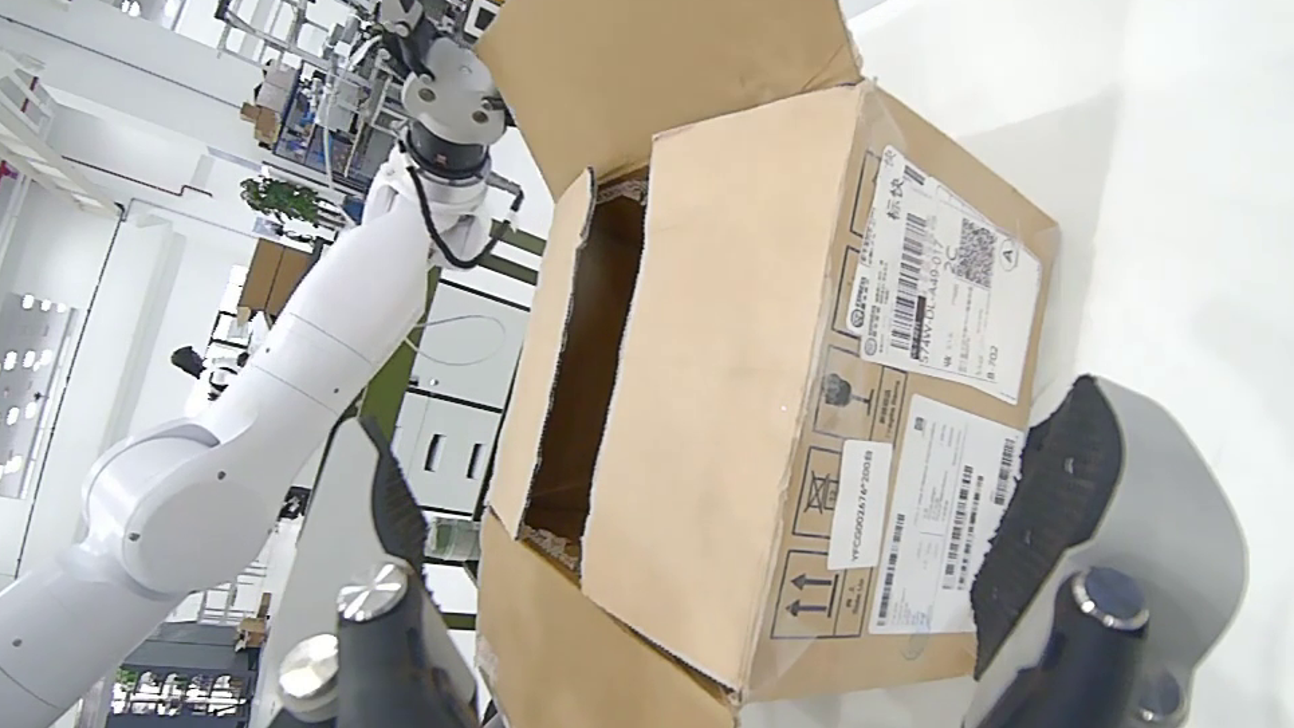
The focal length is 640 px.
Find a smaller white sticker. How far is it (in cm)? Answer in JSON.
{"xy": [861, 499], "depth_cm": 24.6}
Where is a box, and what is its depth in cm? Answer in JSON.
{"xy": [766, 425], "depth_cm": 23.7}
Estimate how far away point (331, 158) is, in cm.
507.0
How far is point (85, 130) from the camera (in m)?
4.94
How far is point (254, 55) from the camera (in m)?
5.09
